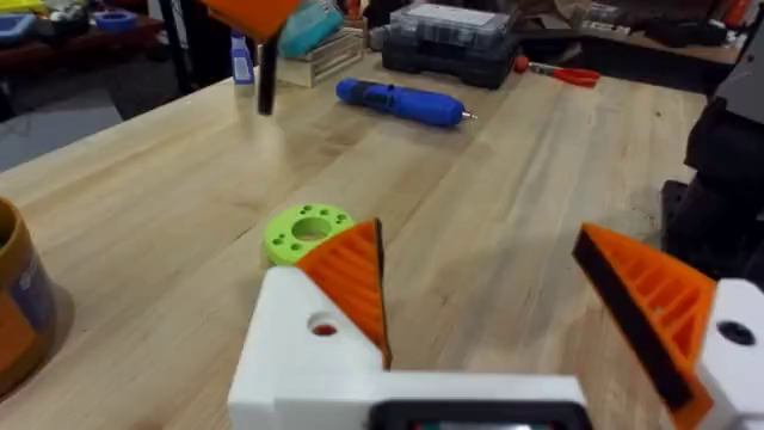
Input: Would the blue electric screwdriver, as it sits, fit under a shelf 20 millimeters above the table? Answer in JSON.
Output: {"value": false}
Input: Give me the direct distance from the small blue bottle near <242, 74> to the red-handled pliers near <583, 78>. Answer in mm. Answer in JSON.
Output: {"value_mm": 632}
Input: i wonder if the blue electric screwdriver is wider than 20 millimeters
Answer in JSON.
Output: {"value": true}
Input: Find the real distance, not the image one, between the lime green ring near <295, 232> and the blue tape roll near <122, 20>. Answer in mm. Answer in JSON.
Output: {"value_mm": 1317}
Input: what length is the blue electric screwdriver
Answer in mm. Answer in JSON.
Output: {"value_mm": 218}
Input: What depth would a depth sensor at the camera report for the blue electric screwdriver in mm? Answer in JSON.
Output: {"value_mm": 633}
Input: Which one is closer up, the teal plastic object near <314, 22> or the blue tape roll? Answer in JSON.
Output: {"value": "teal plastic object"}
